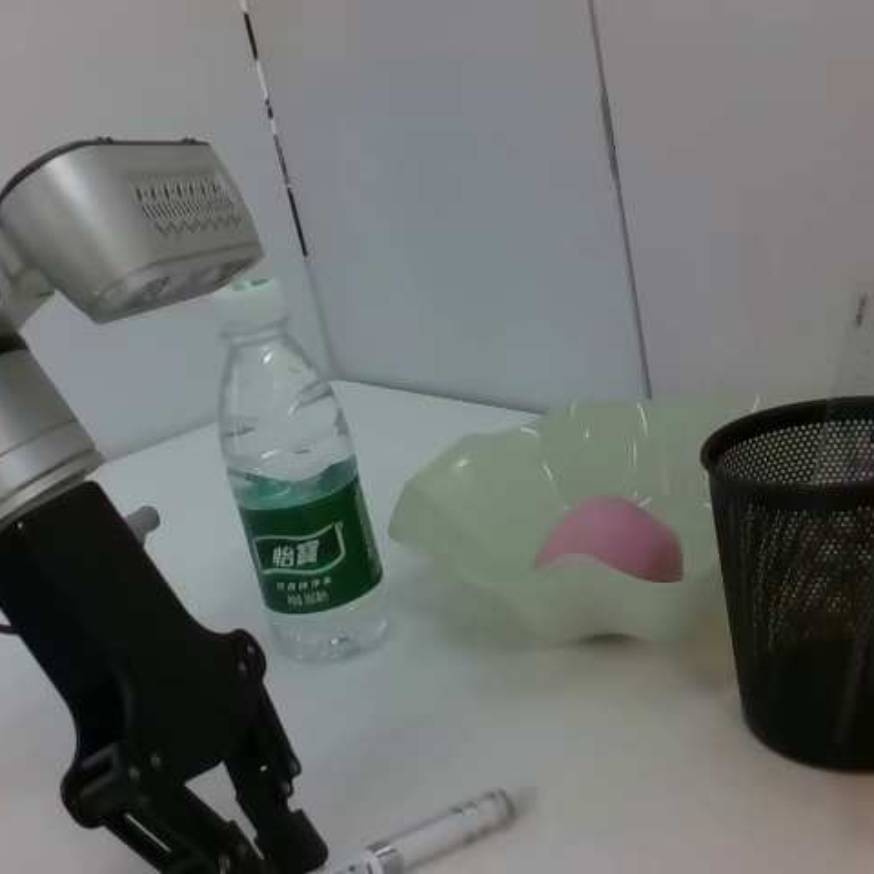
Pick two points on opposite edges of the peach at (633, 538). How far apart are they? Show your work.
Real size ≈ 5.4 cm
Edge pixels: (555, 528), (679, 544)
Size in the image = √((679 − 555)² + (544 − 528)²) = 125 px
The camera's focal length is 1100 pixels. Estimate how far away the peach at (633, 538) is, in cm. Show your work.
Depth = focal length × real size ÷ size in the image = 1100 × 5.4 ÷ 125 = 47.5 cm
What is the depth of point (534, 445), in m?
0.602
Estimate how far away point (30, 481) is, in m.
0.309
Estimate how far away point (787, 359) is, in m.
0.599
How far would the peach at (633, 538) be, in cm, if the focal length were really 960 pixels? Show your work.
Depth = focal length × real size ÷ size in the image = 960 × 5.4 ÷ 125 = 41.5 cm
